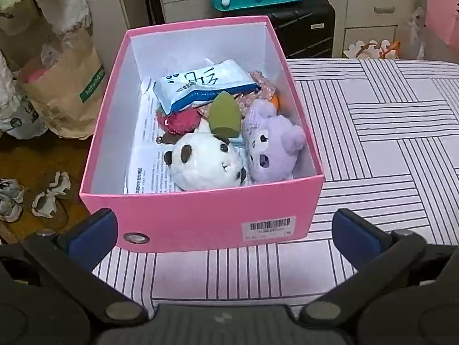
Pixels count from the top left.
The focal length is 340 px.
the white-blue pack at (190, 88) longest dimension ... 121 millimeters
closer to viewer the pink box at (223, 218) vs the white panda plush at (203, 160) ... the pink box
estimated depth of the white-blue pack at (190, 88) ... 415 millimeters
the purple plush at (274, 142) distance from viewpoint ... 336 millimeters
